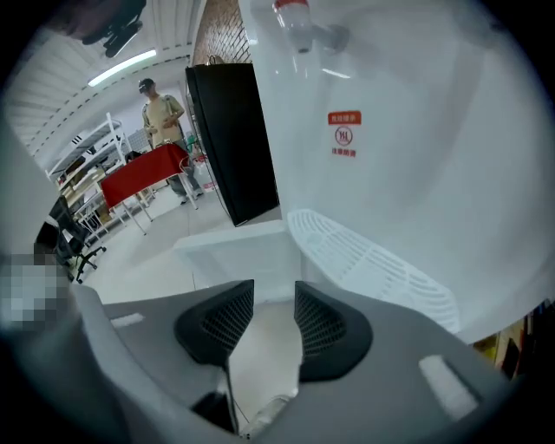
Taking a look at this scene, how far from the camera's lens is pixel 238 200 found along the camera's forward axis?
87.3 cm

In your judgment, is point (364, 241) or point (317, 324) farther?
point (364, 241)

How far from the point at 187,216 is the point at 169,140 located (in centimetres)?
93.2

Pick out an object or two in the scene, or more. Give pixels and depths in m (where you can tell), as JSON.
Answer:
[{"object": "white drip grille", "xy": [372, 265], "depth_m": 0.107}, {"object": "red table", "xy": [140, 178]}, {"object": "black cabinet", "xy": [233, 140], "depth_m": 0.691}, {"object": "person", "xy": [159, 114]}]

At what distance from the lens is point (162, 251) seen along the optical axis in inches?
34.76

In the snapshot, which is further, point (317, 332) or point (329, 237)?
point (329, 237)

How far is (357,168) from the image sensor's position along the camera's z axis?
10.4cm

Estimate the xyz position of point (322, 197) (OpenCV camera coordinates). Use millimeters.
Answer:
(60, -26, 157)

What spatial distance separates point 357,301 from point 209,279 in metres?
0.396

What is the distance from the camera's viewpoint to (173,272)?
692 millimetres

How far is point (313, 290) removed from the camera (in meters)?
0.090

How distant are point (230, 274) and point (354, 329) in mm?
349

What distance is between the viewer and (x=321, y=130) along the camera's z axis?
11.5cm

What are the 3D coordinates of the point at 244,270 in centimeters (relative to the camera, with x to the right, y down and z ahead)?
(-8.0, 14.0, 33.0)

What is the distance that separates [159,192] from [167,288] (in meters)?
3.271

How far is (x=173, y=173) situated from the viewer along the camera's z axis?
100.2cm

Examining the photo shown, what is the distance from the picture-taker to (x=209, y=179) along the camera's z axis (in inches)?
48.57

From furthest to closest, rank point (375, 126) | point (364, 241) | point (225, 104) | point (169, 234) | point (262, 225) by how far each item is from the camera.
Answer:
point (169, 234), point (225, 104), point (262, 225), point (364, 241), point (375, 126)
